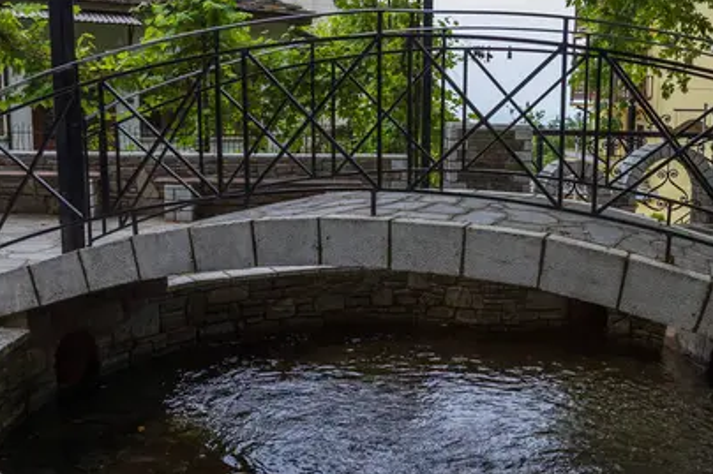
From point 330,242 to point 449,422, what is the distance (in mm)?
2035

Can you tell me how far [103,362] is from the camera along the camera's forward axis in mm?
6929

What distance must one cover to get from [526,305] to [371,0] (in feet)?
15.7

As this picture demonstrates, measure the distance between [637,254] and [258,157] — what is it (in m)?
6.14

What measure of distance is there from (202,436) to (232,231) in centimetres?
172

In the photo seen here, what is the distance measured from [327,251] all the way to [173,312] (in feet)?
10.6

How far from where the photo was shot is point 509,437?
18.9 ft

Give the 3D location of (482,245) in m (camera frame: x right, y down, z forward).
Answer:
(0.67, 0.05, 4.44)

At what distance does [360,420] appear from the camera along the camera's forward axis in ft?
19.9

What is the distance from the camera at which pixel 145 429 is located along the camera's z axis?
236 inches

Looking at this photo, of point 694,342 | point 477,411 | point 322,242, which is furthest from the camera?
point 694,342

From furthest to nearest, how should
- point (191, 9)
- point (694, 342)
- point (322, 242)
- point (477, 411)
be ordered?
1. point (191, 9)
2. point (694, 342)
3. point (477, 411)
4. point (322, 242)

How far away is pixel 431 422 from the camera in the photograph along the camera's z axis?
608cm

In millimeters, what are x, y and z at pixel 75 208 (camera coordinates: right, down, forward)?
(-1766, -176, 5291)

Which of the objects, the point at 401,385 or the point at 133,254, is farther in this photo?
the point at 401,385

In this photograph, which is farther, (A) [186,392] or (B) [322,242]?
(A) [186,392]

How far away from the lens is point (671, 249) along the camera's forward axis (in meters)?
4.55

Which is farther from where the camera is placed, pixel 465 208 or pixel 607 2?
pixel 607 2

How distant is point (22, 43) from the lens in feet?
33.2

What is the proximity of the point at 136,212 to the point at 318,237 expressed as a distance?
113cm

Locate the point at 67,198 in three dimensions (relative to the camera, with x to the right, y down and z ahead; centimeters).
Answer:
(-192, -26, 562)

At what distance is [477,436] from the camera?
5800 mm

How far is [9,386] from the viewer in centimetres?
555
